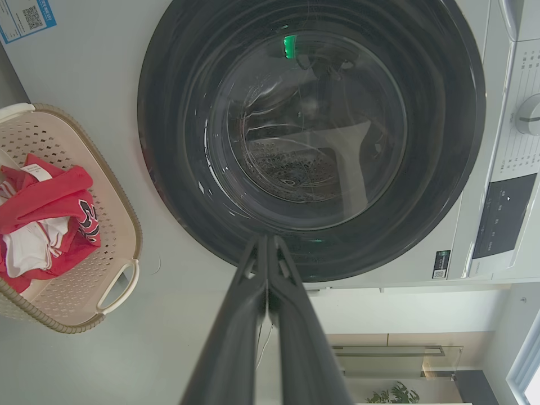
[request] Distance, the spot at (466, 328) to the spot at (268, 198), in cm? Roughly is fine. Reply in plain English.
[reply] Straight-line distance, the spot at (466, 328) to the spot at (268, 198): 359 cm.
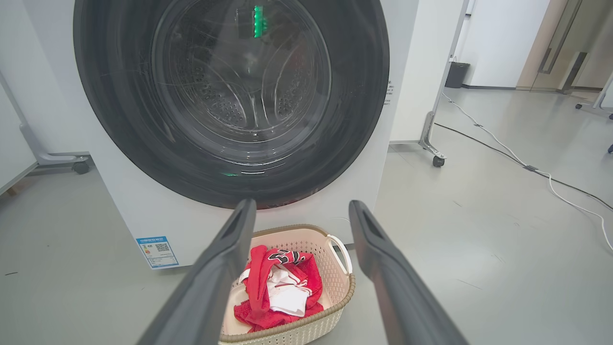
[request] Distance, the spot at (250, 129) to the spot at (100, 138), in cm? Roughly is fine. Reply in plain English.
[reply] Straight-line distance, the spot at (250, 129) to the spot at (100, 138): 27 cm.
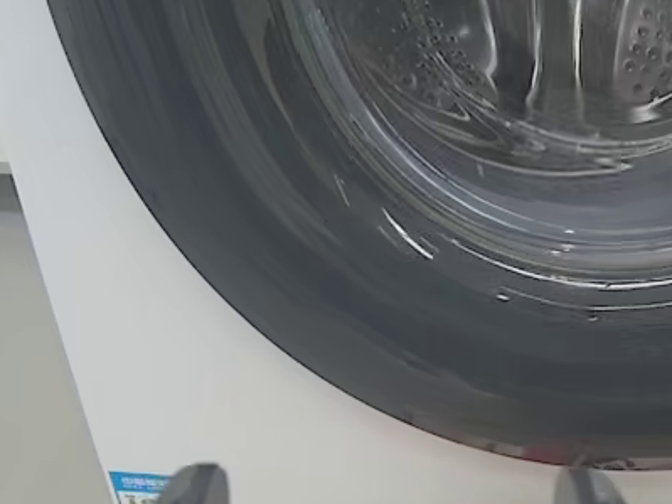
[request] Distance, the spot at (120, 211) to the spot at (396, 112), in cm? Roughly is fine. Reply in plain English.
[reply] Straight-line distance, the spot at (120, 211) to the spot at (396, 112): 16 cm.
